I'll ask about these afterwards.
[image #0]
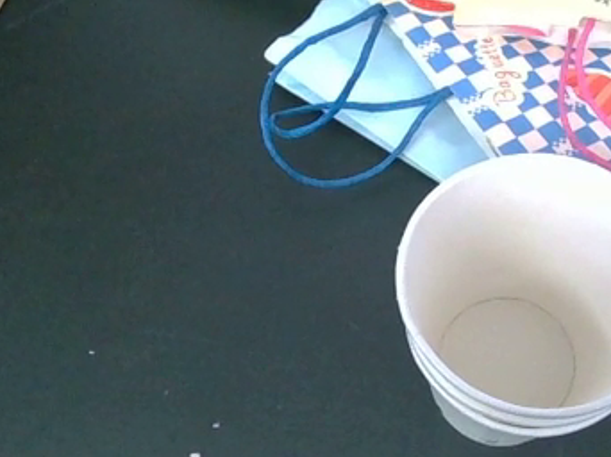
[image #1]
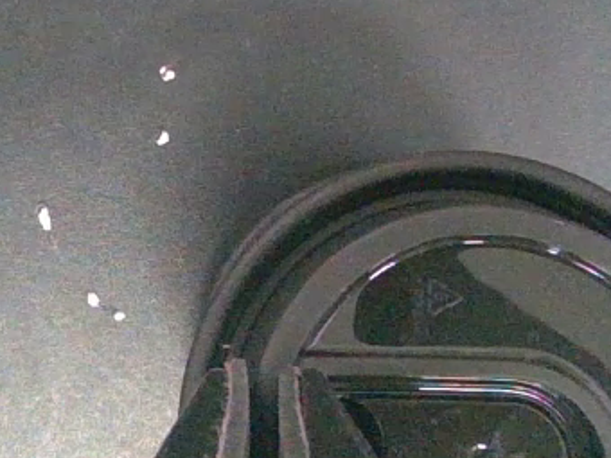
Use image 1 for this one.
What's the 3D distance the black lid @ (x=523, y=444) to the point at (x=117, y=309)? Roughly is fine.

About 3in

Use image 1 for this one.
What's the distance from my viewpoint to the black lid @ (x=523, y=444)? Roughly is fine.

About 4in

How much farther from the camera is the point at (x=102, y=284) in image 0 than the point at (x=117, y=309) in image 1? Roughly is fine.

9in

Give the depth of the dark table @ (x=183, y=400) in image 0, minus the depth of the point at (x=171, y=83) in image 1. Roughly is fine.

8in

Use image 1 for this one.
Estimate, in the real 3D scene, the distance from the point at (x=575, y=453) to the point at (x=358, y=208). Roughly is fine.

About 2in

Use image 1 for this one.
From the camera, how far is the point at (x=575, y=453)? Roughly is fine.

About 4in

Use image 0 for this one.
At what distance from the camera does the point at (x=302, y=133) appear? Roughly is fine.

About 14in

